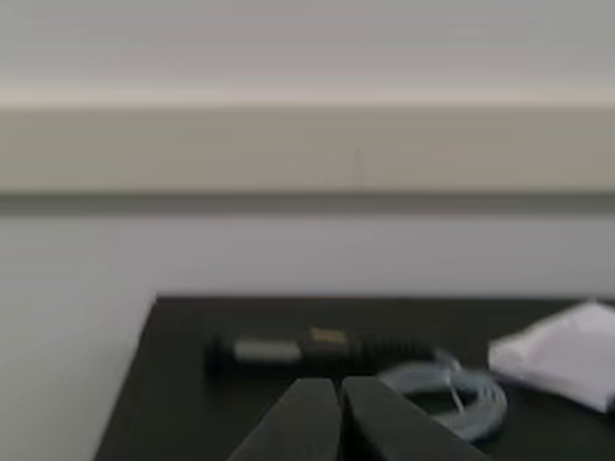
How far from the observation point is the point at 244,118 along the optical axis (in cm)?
108.2

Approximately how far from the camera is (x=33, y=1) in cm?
105.1

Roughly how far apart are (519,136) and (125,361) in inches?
23.19

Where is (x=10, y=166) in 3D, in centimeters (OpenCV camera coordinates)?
(-36.5, -7.9, 108.2)

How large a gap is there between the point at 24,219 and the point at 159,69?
26.3 centimetres

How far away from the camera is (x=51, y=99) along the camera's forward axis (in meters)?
1.083

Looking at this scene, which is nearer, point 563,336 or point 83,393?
point 563,336

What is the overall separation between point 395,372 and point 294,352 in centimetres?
11.2

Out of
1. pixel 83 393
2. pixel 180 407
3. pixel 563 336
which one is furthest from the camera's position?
pixel 83 393

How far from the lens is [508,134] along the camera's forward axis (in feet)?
3.637

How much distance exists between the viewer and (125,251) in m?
1.156

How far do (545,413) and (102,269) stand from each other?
583 millimetres

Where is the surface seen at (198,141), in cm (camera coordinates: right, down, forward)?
(-13.3, -10.8, 108.7)

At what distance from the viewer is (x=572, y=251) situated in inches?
47.06

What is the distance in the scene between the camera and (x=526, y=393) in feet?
3.118

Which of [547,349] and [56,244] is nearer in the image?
[547,349]

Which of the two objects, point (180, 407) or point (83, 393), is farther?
point (83, 393)

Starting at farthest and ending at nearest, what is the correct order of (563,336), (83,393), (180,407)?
1. (83,393)
2. (563,336)
3. (180,407)

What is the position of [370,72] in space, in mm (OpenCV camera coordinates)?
(75, -190, 1097)

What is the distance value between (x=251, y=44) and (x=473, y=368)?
45.8 cm

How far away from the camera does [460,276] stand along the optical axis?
3.925 ft

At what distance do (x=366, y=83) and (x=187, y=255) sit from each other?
1.037 feet

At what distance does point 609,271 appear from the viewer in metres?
1.205
